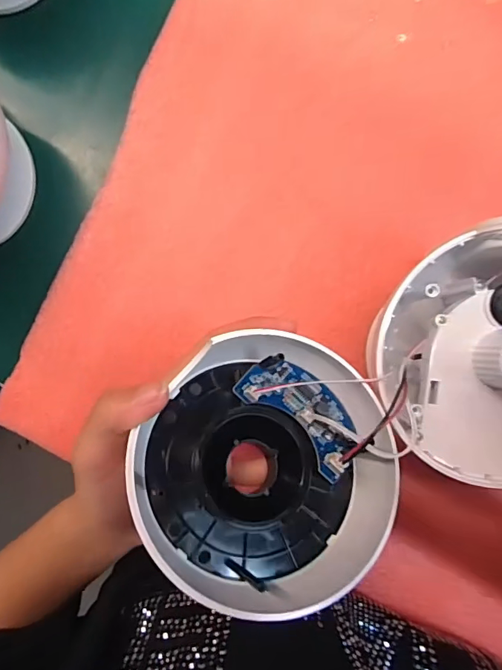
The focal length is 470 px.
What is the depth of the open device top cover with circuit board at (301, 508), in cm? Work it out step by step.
Edges: (261, 329), (261, 620)
Real span ≈ 12.9 cm
Span in the image = 620 - 329 = 291 px
Depth = focal length · real span / span in the image = 470 · 12.9 / 291 = 20.8 cm
